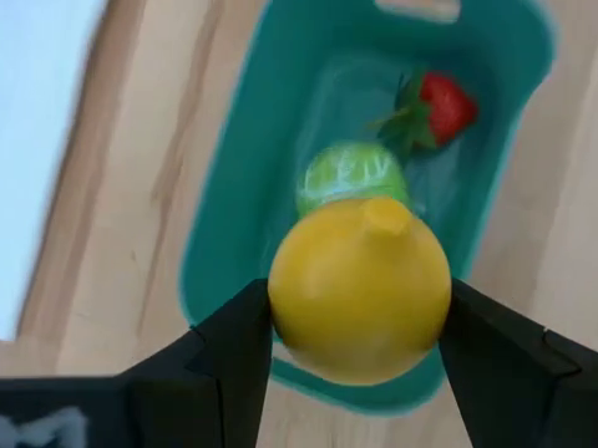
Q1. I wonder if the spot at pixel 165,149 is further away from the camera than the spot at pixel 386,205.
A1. Yes

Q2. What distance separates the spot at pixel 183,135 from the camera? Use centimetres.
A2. I'd estimate 22.2 cm.

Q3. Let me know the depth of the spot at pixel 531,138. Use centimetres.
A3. It's about 18.1 cm away.

